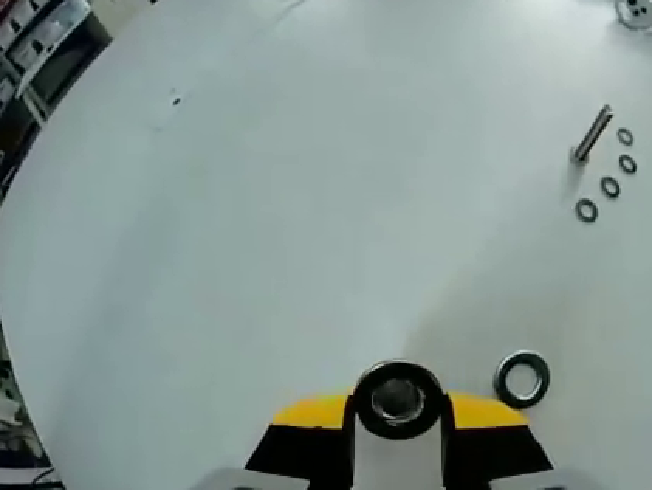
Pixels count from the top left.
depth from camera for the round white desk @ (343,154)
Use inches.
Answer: 9.7 inches
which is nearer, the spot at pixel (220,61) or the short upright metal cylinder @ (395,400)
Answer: the short upright metal cylinder @ (395,400)
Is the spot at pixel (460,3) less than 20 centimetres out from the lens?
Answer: no
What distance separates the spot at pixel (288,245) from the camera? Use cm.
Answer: 23.1 centimetres
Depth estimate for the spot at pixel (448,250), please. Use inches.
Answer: 7.8 inches
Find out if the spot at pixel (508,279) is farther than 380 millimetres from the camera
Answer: no
